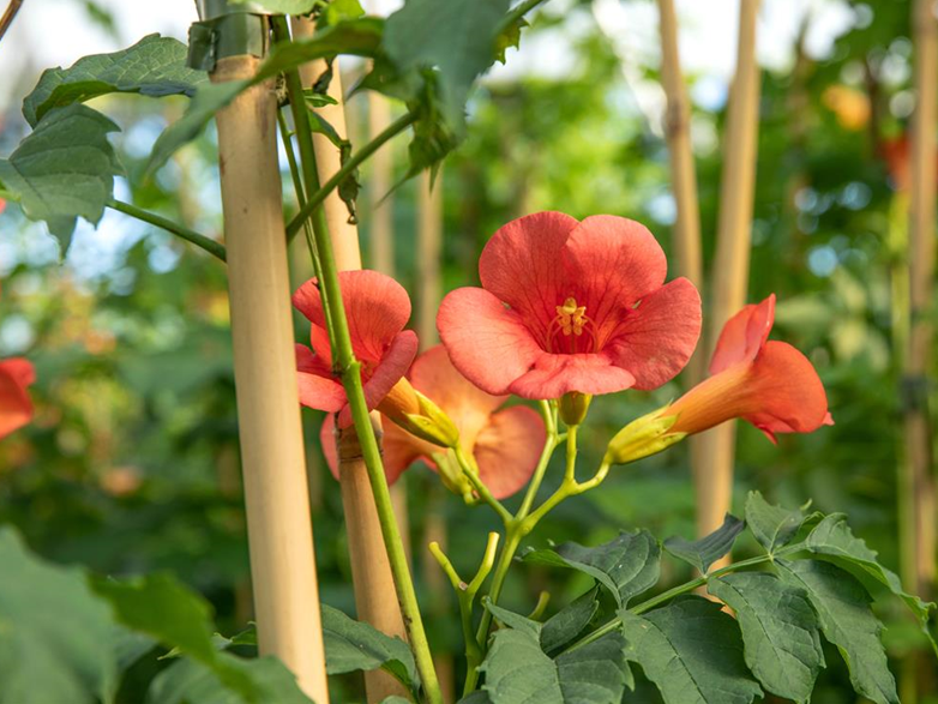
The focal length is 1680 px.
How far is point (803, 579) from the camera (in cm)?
44.5
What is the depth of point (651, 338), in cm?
45.4
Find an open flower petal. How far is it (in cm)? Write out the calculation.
Position in the image: (571, 377)
Opposite edges: (513, 381), (630, 373)
Size in the image = sqrt((630 - 513)^2 + (381 - 373)^2) = 117 px
Actual size ≈ 3.1 cm
Depth = focal length * actual size / size in the image = 1680 * 3.1 / 117 = 44.5 cm
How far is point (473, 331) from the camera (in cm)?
45.0
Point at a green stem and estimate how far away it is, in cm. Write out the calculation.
Position in the image: (528, 527)
Opposite edges: (466, 692), (576, 426)
Size in the image = sqrt((576 - 466)^2 + (692 - 426)^2) = 288 px
Actual size ≈ 7.9 cm
Depth = focal length * actual size / size in the image = 1680 * 7.9 / 288 = 46.1 cm
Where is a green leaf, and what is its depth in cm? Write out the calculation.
Position in the image: (270, 67)
Opposite edges: (138, 180), (378, 19)
Size in the image = sqrt((378 - 138)^2 + (180 - 19)^2) = 289 px
Actual size ≈ 6.3 cm
Depth = focal length * actual size / size in the image = 1680 * 6.3 / 289 = 36.6 cm
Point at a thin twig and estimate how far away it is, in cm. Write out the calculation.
Position in the image: (172, 228)
Opposite edges: (109, 200), (226, 253)
Size in the image = sqrt((226 - 109)^2 + (253 - 200)^2) = 128 px
Actual size ≈ 3.2 cm
Depth = focal length * actual size / size in the image = 1680 * 3.2 / 128 = 42.0 cm
